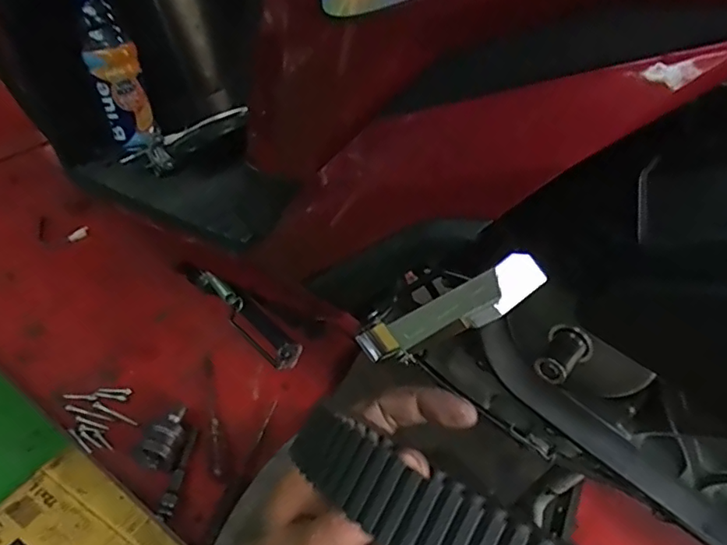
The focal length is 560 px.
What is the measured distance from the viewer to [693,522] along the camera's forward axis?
412 millimetres

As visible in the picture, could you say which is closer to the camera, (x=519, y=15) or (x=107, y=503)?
(x=519, y=15)

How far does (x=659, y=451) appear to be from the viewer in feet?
1.475

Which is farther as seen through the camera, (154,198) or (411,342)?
(154,198)

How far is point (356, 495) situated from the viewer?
17.0 centimetres

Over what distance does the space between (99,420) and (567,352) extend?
0.605 m

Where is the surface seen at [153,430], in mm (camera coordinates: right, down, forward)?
(-249, 188, 653)

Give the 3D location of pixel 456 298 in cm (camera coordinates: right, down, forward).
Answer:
(4.5, 1.3, 27.2)

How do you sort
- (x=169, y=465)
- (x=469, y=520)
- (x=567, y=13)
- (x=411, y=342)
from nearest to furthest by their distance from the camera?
1. (x=469, y=520)
2. (x=567, y=13)
3. (x=411, y=342)
4. (x=169, y=465)

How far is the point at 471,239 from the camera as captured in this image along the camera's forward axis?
290mm

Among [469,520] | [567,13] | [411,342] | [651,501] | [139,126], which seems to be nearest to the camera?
[469,520]

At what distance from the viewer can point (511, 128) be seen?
26.7 cm

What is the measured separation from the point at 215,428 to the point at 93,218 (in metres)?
0.549

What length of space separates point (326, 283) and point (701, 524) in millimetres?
325

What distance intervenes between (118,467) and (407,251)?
0.571 meters

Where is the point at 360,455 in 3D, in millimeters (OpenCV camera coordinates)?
(-1, 58, 176)

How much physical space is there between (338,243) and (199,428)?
0.381m

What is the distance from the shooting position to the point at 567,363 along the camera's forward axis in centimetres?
40.9

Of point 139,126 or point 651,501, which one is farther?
point 139,126

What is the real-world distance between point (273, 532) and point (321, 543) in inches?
1.01

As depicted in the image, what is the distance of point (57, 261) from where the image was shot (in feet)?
3.494

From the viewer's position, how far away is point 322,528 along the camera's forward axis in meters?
0.229

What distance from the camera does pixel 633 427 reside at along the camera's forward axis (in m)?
0.457
